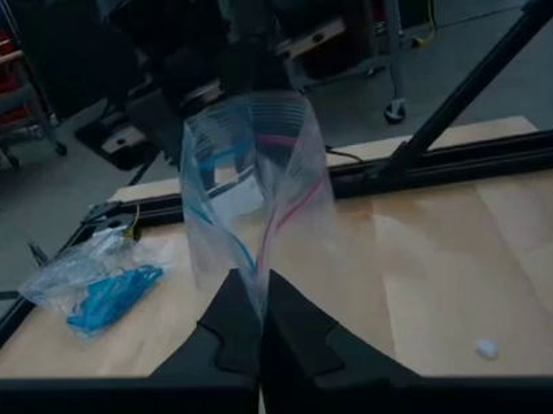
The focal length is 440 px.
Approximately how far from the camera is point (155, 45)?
0.787ft

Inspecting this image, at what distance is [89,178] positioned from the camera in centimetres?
311.9

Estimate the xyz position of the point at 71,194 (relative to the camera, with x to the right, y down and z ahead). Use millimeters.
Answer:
(-1446, -91, 2923)

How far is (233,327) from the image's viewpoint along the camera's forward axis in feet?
0.241

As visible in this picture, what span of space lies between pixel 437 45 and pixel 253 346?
4217 millimetres

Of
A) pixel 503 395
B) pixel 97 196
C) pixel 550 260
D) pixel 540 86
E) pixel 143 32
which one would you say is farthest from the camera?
pixel 97 196

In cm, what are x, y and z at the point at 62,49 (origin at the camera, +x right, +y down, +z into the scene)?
(-223.1, -165.4, 430.6)

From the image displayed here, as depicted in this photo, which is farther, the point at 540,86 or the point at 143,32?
the point at 540,86

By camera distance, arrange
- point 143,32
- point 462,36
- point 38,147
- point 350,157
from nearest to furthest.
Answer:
point 143,32
point 350,157
point 462,36
point 38,147

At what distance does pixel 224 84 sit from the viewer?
23.1cm

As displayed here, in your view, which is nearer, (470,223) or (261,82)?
(261,82)

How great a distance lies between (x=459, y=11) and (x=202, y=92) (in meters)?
4.661

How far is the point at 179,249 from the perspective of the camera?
2.061 ft

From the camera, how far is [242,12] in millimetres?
237

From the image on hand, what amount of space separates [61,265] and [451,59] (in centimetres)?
338.6

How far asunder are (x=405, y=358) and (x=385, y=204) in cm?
25.9

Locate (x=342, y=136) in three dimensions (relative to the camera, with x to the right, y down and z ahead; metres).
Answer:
(0.371, -0.408, 2.599)

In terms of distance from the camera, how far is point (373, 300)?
0.457 metres

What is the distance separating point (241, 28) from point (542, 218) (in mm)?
429

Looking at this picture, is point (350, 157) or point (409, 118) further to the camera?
point (409, 118)

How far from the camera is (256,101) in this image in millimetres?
233

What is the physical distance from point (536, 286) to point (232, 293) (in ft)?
1.391

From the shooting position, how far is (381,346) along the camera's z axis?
405 mm
